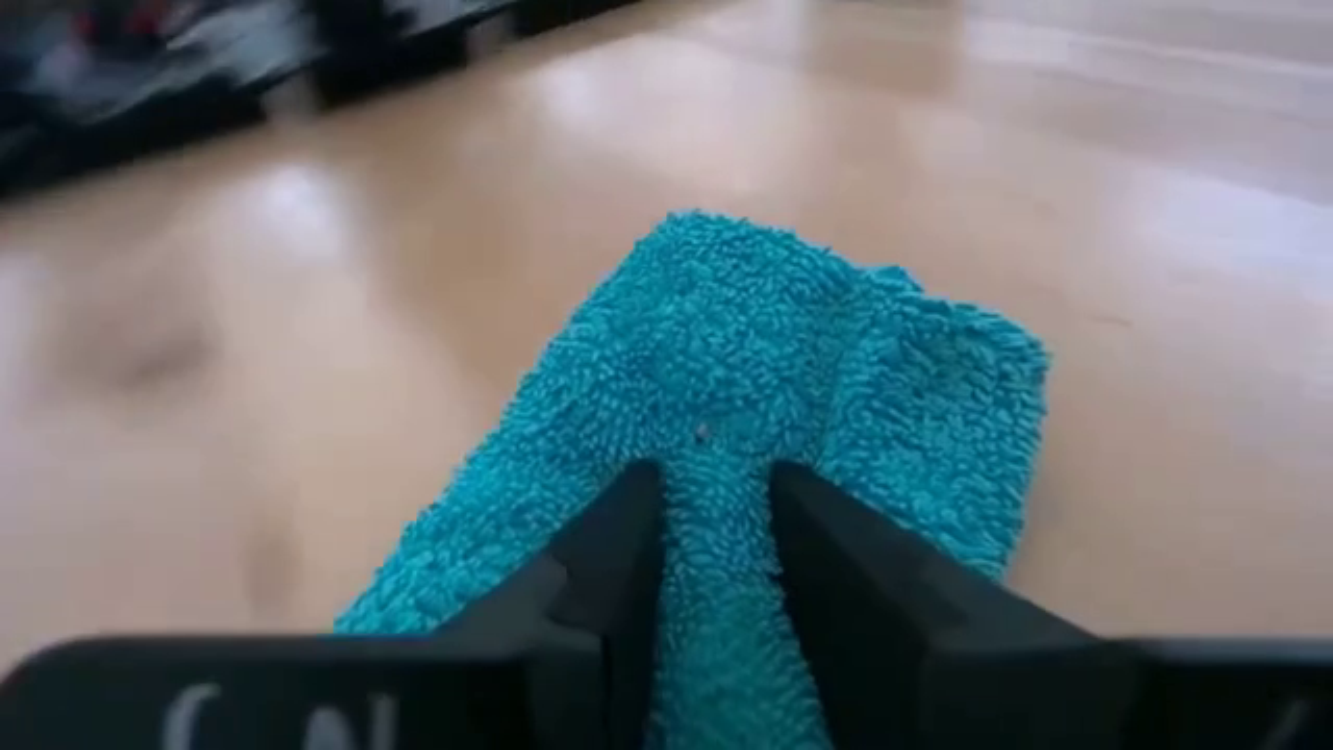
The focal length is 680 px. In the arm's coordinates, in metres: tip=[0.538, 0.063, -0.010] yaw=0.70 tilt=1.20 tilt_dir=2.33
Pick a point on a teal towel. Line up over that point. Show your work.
Teal towel: pixel (719, 446)
Where the gripper would land: (734, 493)
Gap right in the image ≈ -0.002 m
Gap up in the image ≈ 0.011 m
Image right, in the arm's axes = (cos(yaw), sin(yaw)) = (cos(0.70), sin(0.70)) = (0.765, 0.644)
Image up, in the arm's axes = (-sin(yaw), cos(yaw)) = (-0.644, 0.765)
Move = gap right * image right + gap up * image up = -0.002 * (0.765, 0.644) + 0.011 * (-0.644, 0.765) = (-0.009, 0.007) m
Target = tip + move = (0.538, 0.063) + (-0.009, 0.007) = (0.529, 0.070) m
Length of the move = sqrt((-0.009)^2 + 0.007^2) = 0.011 m
Lined up to begin with (within 0.02 m)? 0.011 < 0.02, so yes
